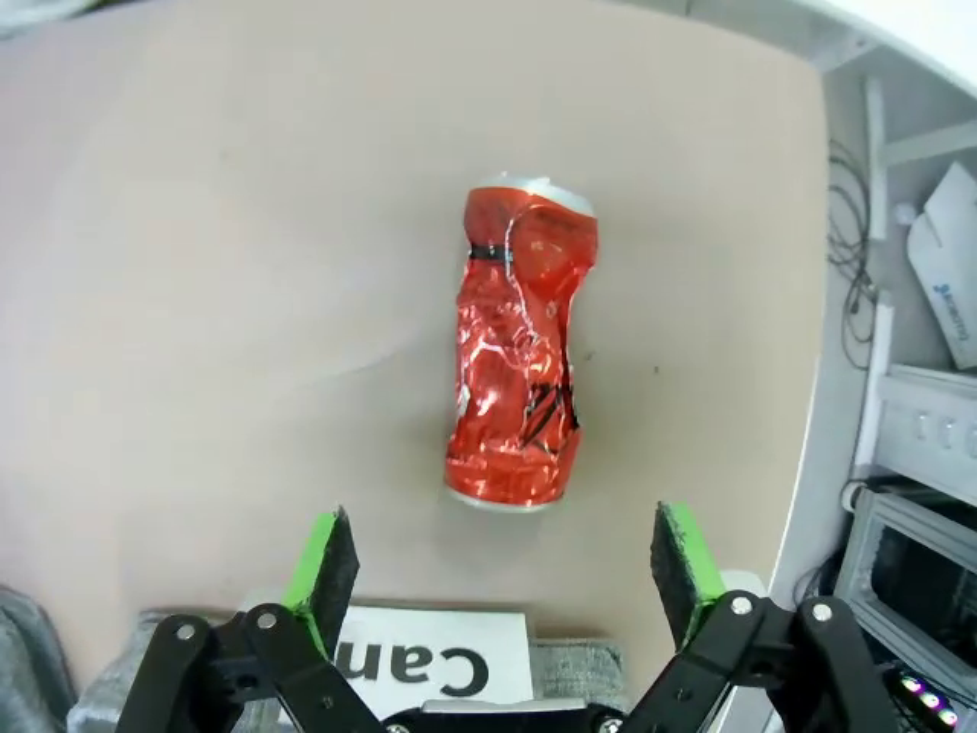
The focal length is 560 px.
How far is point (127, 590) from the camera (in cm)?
25.2
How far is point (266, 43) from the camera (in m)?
0.218
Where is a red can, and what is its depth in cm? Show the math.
Position in the image: (521, 364)
Opposite edges: (508, 507), (535, 178)
Size in pixels = √((535 − 508)² + (507 − 178)²) = 330 px
True size ≈ 12.3 cm
Depth = focal length × true size ÷ size in pixels = 560 × 12.3 ÷ 330 = 20.9 cm
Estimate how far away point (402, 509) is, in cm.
25.3
